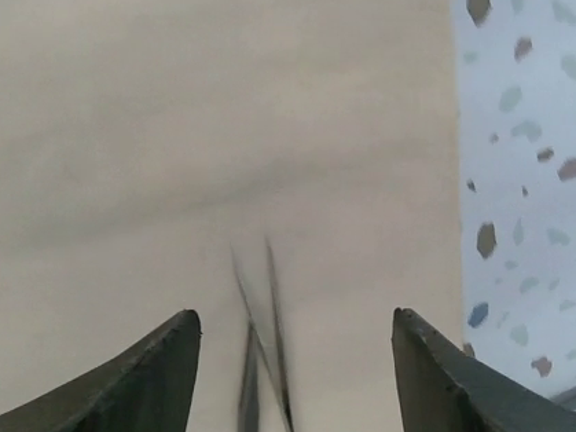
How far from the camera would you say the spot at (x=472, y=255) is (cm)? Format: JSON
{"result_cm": 27.6}

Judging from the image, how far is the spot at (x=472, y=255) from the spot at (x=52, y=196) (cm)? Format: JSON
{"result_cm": 19.9}

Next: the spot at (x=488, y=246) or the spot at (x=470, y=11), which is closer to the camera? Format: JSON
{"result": "spot at (x=470, y=11)"}

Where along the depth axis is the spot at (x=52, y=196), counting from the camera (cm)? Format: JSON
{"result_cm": 20.4}

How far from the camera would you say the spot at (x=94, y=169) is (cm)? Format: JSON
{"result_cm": 20.5}

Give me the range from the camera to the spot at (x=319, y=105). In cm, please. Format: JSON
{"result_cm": 22.2}

